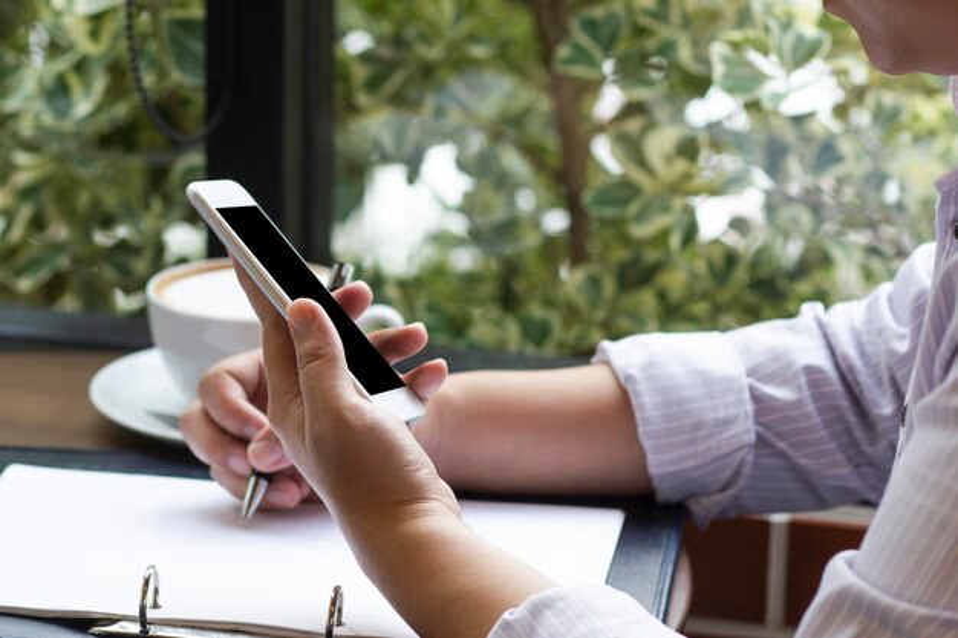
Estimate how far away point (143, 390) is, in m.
1.08
